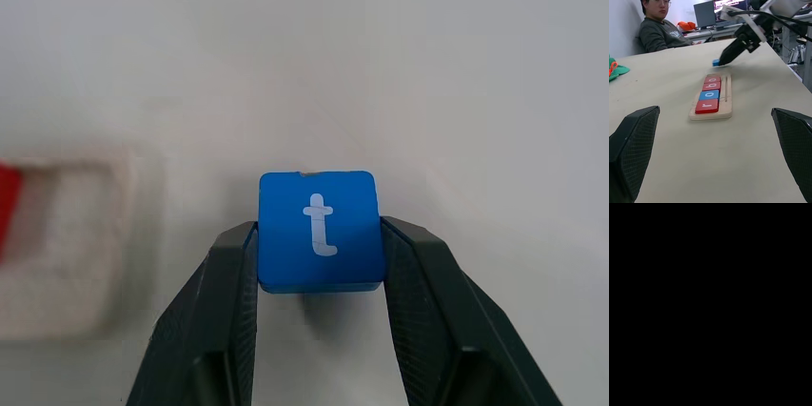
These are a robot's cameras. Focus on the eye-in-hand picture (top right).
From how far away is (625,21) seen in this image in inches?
39.33

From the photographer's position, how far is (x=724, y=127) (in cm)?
20.0

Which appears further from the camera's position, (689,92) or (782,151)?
(689,92)

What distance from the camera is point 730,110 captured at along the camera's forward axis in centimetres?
21.7

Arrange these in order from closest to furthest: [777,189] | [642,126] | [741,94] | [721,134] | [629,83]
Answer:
[642,126] < [777,189] < [721,134] < [741,94] < [629,83]

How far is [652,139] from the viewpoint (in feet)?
0.29

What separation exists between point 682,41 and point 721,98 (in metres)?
1.13

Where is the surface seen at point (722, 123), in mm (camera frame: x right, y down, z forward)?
(15, 27, 208)

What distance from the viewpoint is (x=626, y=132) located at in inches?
2.52

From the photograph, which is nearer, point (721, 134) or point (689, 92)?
point (721, 134)

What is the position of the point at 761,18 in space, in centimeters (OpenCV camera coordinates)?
(9.3, -15.2, 30.7)

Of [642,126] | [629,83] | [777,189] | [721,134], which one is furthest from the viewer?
[629,83]

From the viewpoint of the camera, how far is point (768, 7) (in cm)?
29.5

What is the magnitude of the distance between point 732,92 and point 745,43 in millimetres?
130

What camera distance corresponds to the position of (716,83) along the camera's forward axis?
0.966 ft

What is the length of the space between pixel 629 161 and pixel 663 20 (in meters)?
1.36

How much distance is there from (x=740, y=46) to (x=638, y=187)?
335 mm

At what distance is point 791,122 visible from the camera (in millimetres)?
83

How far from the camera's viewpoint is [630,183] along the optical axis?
0.206 ft

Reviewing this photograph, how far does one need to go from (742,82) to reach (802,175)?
24.1cm

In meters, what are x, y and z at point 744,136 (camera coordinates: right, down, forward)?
(0.036, 0.037, 0.179)

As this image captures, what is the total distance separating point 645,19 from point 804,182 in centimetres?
125.9
